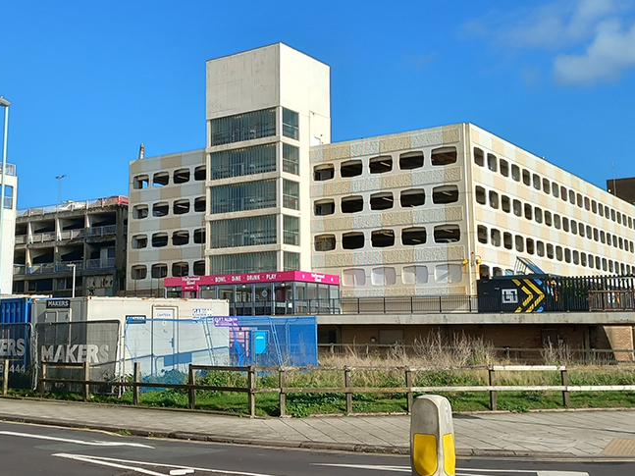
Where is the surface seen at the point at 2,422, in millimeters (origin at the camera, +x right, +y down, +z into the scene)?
(-7896, 4624, 17122)

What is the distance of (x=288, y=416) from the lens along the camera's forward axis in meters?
16.7

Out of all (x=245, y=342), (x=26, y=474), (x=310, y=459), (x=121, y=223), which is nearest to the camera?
(x=26, y=474)

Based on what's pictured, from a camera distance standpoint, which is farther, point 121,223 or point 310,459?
point 121,223

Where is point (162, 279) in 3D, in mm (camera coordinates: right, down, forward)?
(-14360, 3815, 63560)

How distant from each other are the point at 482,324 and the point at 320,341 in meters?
13.2

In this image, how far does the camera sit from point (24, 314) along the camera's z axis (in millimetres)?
24522

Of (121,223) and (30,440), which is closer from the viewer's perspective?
(30,440)

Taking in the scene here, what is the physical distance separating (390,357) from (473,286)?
23762 millimetres

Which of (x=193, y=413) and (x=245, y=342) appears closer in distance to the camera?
(x=193, y=413)

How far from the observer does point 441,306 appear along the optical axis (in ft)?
157

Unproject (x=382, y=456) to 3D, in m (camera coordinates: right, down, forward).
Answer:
(1.16, 3.91, 12.35)

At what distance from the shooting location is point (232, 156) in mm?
58425

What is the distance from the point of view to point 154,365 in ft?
73.4

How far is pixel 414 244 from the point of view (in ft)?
183

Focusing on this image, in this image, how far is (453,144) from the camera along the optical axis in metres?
52.4

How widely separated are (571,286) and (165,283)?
34054mm

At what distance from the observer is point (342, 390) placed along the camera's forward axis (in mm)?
16610

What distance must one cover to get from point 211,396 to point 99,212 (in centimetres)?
6005

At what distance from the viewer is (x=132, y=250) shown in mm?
65835

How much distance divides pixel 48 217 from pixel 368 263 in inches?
1664

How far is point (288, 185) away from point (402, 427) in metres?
42.4

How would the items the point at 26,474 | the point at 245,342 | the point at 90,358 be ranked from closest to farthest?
the point at 26,474
the point at 90,358
the point at 245,342
